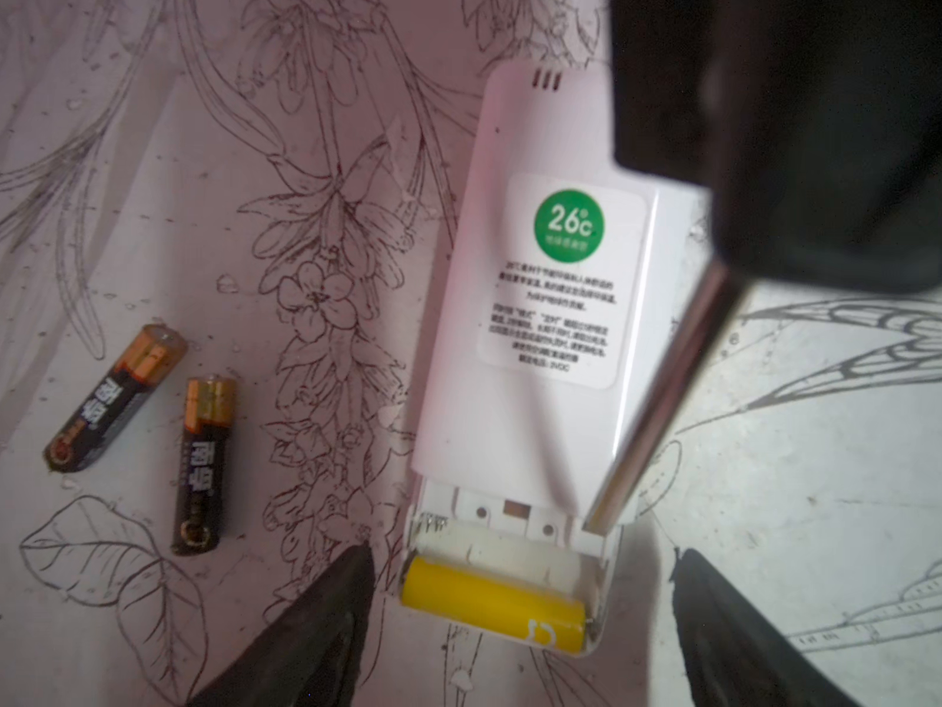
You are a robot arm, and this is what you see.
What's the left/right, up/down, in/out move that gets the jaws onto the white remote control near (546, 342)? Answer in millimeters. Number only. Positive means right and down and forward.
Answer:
[7, -47, 22]
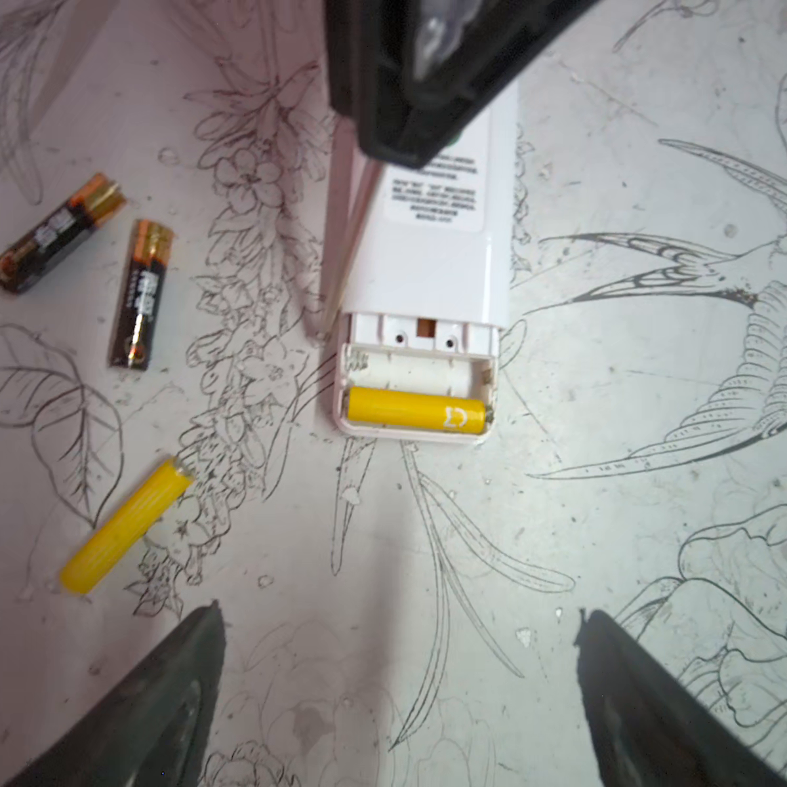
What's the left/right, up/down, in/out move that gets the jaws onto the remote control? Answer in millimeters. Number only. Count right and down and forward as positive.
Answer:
[11, -55, 76]
